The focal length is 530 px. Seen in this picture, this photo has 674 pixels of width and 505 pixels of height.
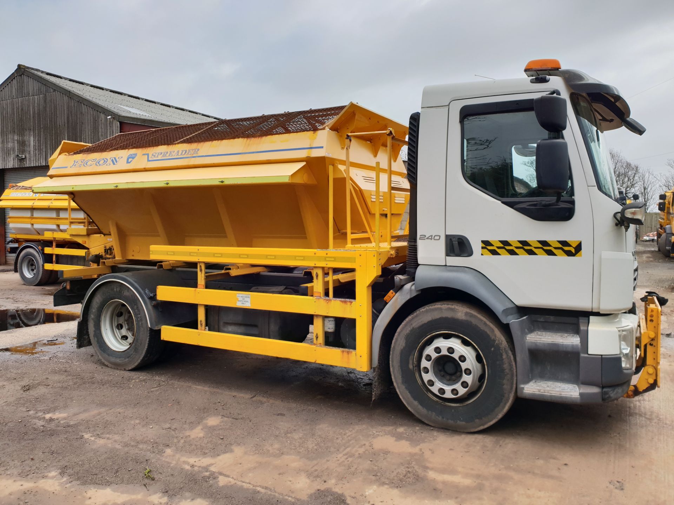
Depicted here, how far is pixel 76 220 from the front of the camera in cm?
874

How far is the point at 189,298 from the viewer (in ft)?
18.8

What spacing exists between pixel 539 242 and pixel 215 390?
3522mm

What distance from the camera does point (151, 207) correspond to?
628 centimetres

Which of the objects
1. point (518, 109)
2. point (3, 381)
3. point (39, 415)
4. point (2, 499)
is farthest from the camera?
point (3, 381)

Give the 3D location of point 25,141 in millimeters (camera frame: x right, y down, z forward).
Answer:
(-12114, -4302, 20688)

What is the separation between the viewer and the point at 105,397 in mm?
5289

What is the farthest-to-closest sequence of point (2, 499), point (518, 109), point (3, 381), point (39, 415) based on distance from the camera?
point (3, 381) → point (39, 415) → point (518, 109) → point (2, 499)

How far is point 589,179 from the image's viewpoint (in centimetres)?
384

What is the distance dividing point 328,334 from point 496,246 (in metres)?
1.76

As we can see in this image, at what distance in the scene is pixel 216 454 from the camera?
3.98 meters

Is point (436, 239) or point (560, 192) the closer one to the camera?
point (560, 192)

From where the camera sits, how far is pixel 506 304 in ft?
13.3

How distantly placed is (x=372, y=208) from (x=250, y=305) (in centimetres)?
156

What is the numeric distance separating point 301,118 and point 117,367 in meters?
3.64

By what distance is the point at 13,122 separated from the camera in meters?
21.0

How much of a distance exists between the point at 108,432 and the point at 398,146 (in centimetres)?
407

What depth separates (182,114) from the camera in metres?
23.2

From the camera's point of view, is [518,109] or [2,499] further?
[518,109]

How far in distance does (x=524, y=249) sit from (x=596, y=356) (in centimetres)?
90

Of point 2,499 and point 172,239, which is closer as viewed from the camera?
point 2,499

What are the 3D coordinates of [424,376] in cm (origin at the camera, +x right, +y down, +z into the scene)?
(71, 101, 432)

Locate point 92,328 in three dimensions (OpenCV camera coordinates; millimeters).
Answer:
(-2975, 919, 6473)
